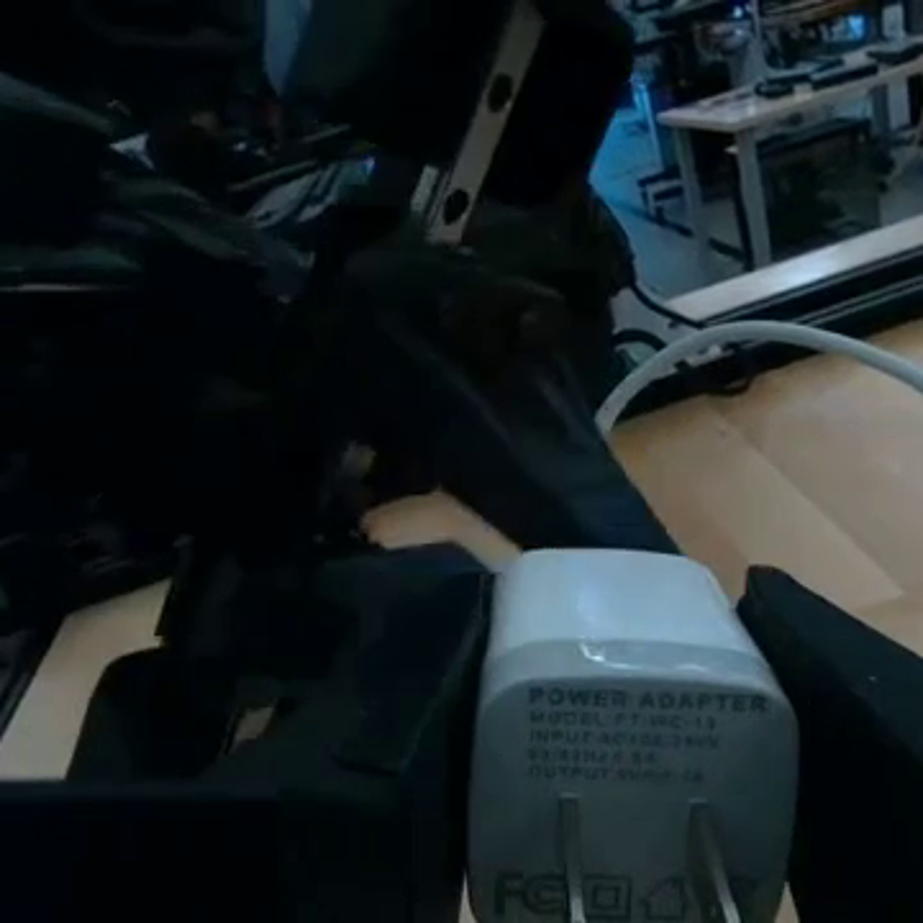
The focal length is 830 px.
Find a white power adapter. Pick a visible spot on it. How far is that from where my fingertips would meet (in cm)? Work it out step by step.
Where the fingertips would meet: pixel (608, 602), depth: about 10.9 cm
White power adapter: pixel (634, 747), depth: about 7.4 cm
Ahead = object depth - fingertip depth = 7.4 - 10.9 = -3.5 cm
Right of the fingertips: about -0.1 cm
Down from the fingertips: about 0.7 cm
Straight-line distance = sqrt(ahead^2 + right^2 + down^2) = sqrt((-3.5)^2 + (-0.1)^2 + 0.7^2) = 3.6 cm
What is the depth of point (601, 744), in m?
0.07
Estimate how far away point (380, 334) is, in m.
0.14
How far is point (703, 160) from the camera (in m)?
3.03
